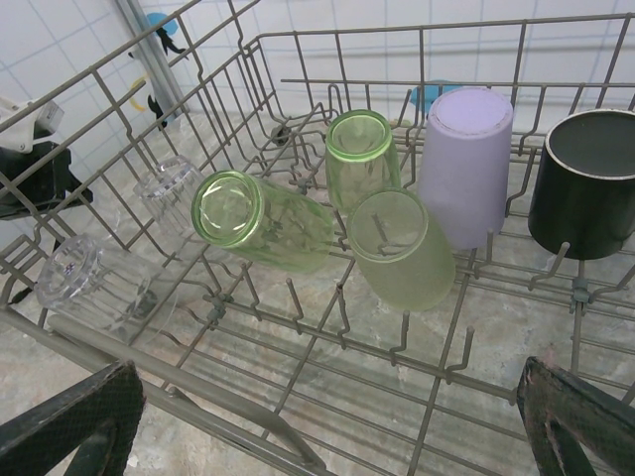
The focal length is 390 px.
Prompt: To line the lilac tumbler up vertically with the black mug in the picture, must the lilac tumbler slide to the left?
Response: no

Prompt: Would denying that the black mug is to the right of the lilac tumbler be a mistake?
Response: yes

